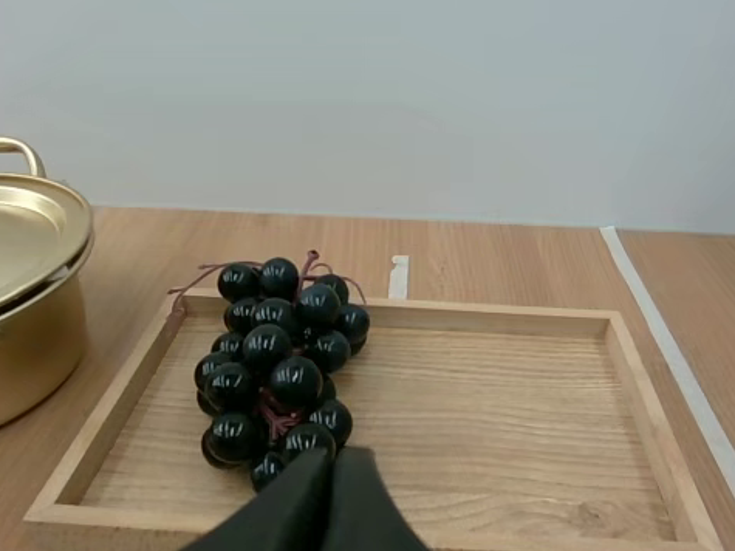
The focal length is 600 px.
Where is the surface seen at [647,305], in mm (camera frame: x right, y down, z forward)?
(185, 20, 383)

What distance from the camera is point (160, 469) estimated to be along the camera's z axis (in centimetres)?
26.3

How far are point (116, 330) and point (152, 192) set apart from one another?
167 mm

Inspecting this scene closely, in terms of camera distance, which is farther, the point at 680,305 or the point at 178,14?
the point at 178,14

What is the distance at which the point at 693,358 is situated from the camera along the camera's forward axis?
0.34 metres

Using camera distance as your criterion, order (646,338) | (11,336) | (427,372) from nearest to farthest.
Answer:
(11,336) < (427,372) < (646,338)

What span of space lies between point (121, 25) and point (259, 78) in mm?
96

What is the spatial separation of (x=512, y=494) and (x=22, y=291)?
23.0 centimetres

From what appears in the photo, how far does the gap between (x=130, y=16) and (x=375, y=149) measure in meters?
0.19

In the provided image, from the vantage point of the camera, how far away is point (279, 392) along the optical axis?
24.0 cm

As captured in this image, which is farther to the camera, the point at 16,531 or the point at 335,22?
the point at 335,22

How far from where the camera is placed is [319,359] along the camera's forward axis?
0.28 m

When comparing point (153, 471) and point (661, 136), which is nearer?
point (153, 471)

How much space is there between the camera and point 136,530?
223mm

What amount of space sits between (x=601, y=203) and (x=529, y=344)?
0.606ft

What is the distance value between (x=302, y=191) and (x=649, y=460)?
1.057 feet

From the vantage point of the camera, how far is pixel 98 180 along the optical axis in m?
0.49

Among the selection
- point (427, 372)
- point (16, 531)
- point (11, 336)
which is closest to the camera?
point (16, 531)

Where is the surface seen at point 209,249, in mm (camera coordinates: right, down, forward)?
(-114, -18, 445)

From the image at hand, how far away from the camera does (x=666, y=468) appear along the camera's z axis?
9.62 inches

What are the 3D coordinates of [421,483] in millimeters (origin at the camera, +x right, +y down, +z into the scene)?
(24, 91, 255)

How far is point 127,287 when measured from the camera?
1.326 ft

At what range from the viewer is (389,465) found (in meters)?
0.26
